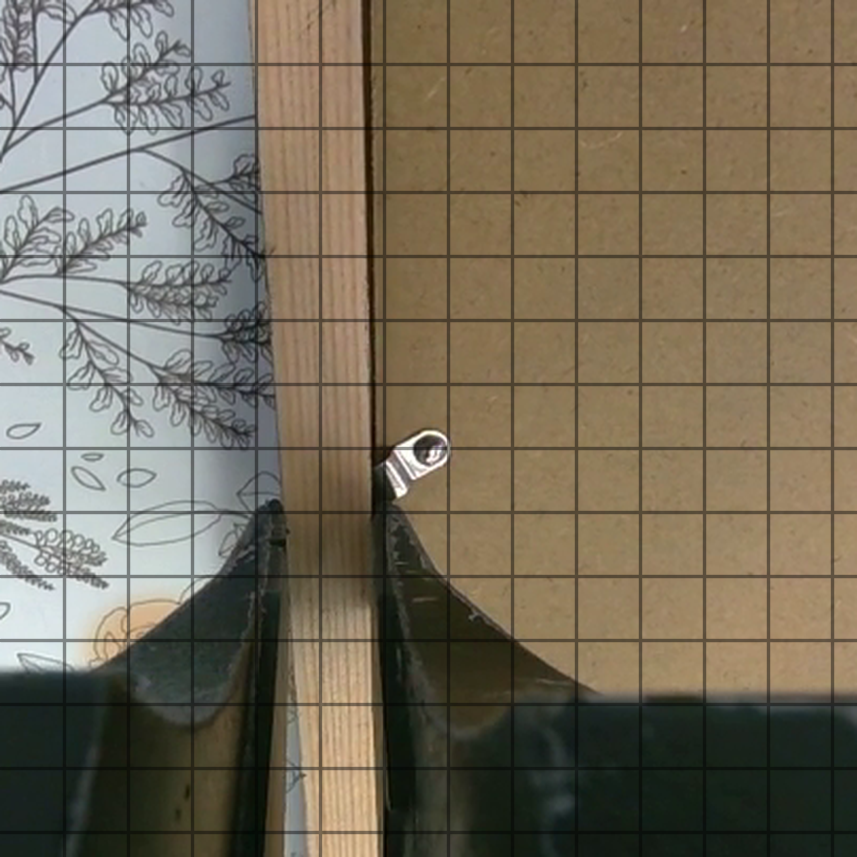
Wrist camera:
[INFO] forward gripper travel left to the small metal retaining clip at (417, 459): 1.1 cm.
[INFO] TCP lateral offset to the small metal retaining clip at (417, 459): 1.5 cm right.
